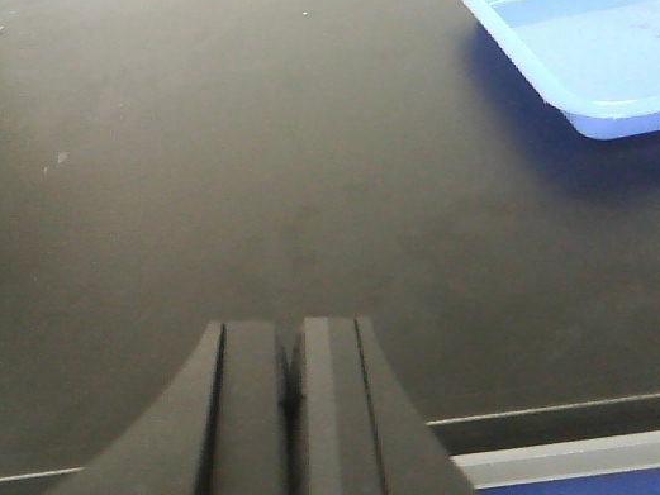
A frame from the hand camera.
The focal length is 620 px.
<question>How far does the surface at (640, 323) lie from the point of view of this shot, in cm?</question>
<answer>26.7 centimetres</answer>
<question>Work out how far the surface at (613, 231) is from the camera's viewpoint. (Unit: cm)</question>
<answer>30.6 centimetres</answer>
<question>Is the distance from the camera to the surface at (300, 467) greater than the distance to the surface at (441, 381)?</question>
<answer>no</answer>
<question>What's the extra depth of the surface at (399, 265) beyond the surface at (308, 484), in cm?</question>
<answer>23.1 centimetres</answer>
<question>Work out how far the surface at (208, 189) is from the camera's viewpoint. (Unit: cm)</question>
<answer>37.8 centimetres</answer>
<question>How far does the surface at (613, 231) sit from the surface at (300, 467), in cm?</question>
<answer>26.6 centimetres</answer>
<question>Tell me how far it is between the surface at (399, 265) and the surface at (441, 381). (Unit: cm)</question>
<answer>6.8 centimetres</answer>
